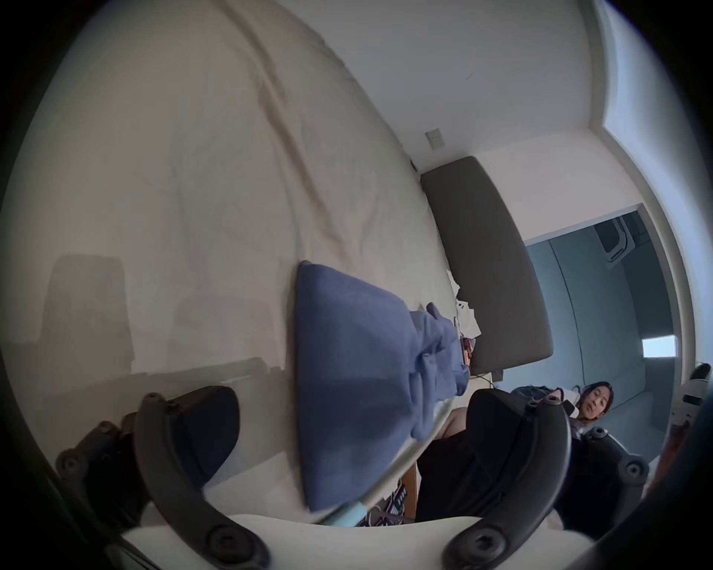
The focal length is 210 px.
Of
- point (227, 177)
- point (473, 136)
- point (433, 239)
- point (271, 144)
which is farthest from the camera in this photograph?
point (473, 136)

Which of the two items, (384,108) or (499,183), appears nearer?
(384,108)

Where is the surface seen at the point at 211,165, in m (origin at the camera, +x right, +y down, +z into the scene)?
(-0.084, -0.070, 0.090)

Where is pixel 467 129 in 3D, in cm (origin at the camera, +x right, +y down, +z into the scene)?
(79.2, -112.3, 110.1)

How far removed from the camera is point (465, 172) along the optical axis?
1269 mm

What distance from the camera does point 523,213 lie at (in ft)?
3.394

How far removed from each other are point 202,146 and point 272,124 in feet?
0.279

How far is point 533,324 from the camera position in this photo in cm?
84.2

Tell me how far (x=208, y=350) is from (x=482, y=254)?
4.293 feet

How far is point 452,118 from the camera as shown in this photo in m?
1.040

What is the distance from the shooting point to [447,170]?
135.6 centimetres

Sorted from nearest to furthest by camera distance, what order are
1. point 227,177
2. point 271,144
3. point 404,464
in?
point 227,177 → point 271,144 → point 404,464

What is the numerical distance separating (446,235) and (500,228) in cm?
34.6

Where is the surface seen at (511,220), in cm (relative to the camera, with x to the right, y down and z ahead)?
(93.7, -40.1, 102.3)

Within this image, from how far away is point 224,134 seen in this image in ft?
0.322

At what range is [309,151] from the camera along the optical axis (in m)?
0.184

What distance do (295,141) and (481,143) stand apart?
68.27 inches

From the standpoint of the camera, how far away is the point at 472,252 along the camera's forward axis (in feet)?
3.693

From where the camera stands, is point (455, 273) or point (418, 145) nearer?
point (455, 273)

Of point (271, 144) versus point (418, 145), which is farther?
point (418, 145)

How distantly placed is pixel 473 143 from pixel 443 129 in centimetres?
29.2

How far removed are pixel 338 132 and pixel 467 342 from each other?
1075mm

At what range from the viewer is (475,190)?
1199mm
